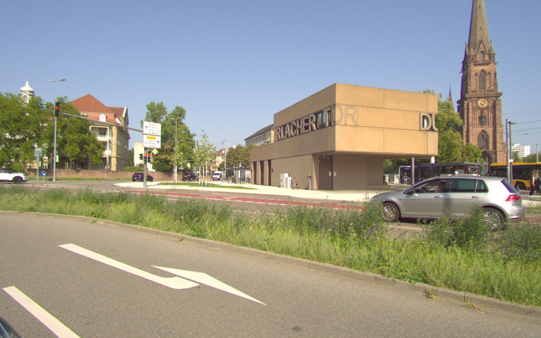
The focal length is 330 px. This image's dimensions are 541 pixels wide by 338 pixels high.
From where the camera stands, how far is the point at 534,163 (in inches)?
1305

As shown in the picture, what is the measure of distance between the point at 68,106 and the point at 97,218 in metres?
81.3

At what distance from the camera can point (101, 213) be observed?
8981 mm

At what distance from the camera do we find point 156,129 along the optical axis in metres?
31.4

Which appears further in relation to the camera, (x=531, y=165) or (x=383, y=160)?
(x=531, y=165)

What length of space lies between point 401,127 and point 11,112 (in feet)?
268

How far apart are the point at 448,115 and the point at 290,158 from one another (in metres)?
55.6

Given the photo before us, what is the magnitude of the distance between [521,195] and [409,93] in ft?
59.9

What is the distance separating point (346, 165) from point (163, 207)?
20152 millimetres

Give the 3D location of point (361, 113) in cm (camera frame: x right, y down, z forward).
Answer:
(656, -385, 2368)

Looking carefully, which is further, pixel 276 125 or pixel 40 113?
pixel 40 113

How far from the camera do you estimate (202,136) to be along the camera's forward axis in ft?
113

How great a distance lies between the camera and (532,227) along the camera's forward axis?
5135 millimetres

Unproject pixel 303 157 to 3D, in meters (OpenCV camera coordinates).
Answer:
(2.79, -0.96, 27.99)

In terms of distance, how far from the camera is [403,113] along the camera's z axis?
24.9m

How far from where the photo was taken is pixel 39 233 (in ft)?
25.4

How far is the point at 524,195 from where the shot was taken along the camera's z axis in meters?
8.45

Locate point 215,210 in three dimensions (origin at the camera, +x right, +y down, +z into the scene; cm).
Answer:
(-141, 103, 846)

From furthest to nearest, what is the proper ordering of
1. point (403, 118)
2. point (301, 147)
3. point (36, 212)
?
1. point (301, 147)
2. point (403, 118)
3. point (36, 212)

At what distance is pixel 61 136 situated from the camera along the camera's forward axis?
2908 inches

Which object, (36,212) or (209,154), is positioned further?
(209,154)

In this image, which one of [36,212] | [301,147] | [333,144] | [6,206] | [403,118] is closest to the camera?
[36,212]

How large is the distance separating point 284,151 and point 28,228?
985 inches
